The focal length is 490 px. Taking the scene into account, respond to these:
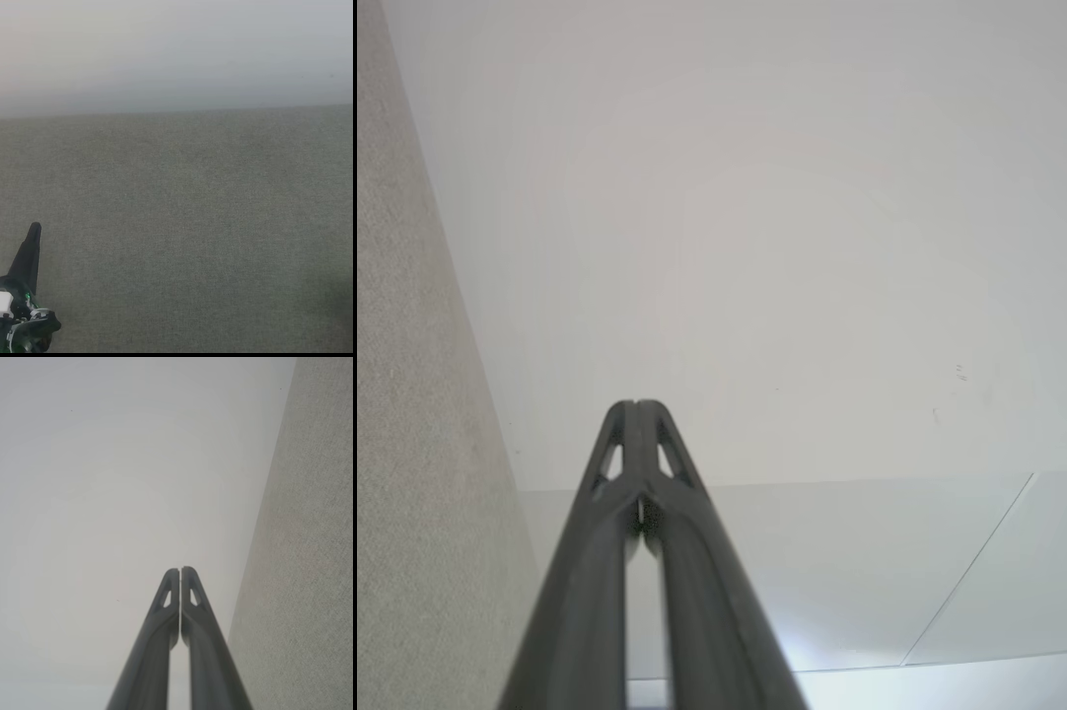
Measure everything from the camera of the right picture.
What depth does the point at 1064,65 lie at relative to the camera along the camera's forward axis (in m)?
0.470

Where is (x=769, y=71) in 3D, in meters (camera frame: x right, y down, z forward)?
(0.053, -0.264, 0.448)

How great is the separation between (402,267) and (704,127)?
32.1 centimetres

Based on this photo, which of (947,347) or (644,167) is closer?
(644,167)

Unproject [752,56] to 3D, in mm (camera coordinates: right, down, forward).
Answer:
(38, -275, 441)

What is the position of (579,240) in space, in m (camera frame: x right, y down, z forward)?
(-0.147, -0.128, 0.519)

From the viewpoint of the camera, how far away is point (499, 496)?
464 millimetres

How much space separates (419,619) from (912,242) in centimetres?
55.2

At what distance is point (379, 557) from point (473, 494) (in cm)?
15.6

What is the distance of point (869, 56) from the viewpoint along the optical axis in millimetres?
443

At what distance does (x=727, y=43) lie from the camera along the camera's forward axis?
1.424 ft

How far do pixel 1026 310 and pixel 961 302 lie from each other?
0.087 meters

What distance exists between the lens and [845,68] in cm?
44.6

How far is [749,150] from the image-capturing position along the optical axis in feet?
1.598

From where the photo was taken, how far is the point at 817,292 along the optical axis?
0.579 meters

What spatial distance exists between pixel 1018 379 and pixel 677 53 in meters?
0.596

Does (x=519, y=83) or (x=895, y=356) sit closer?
(x=519, y=83)

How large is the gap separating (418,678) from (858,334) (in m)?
0.544

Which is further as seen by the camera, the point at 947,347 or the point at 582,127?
the point at 947,347

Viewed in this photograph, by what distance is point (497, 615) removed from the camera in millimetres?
440

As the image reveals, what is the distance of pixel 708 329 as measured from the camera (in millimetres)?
604
